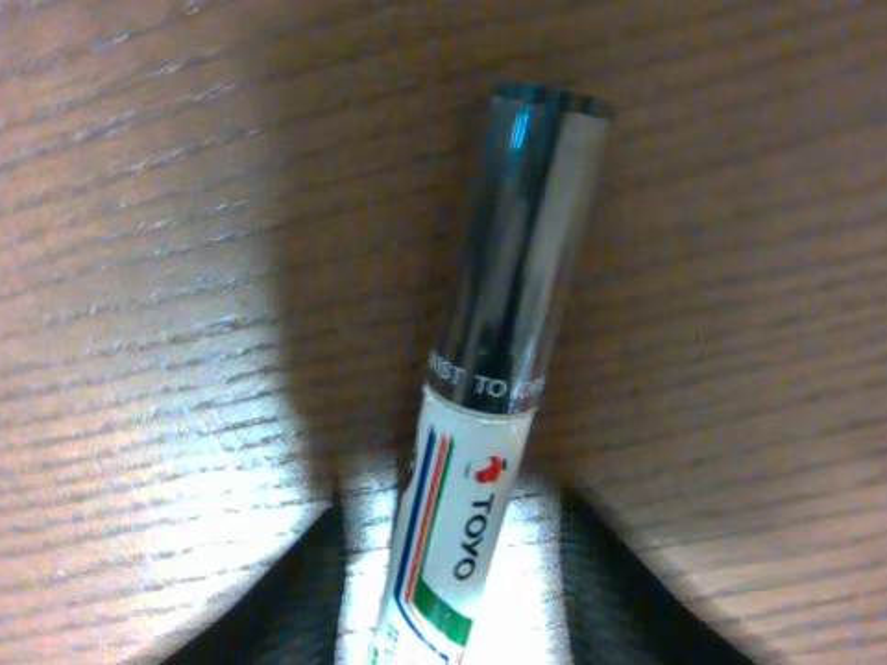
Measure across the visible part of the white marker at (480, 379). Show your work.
Physical size ~ 1.5 cm
Endpoints: (427, 367), (540, 394)
Size in the image = sqrt((540 - 427)**2 + (394 - 367)**2) = 116 px
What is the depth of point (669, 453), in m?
0.092
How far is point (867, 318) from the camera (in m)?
0.084
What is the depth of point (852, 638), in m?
0.102
